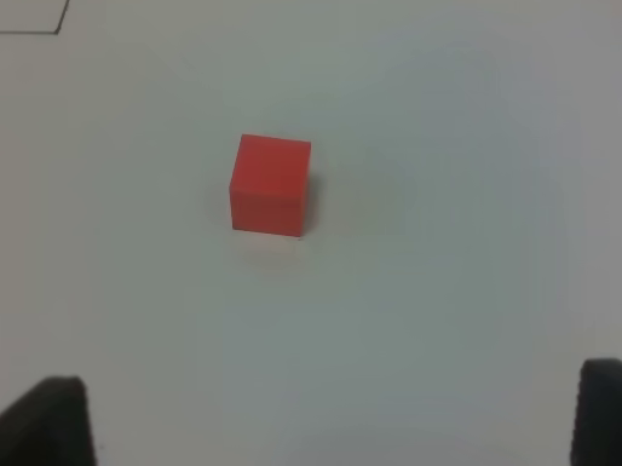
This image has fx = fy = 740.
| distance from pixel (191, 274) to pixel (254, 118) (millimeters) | 124 |
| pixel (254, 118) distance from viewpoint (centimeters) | 47 |
